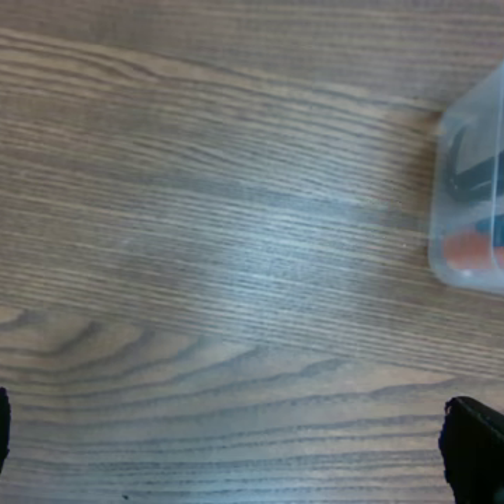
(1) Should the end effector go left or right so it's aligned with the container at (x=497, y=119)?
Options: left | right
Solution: right
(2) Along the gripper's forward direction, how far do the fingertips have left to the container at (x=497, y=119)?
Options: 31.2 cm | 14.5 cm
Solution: 14.5 cm
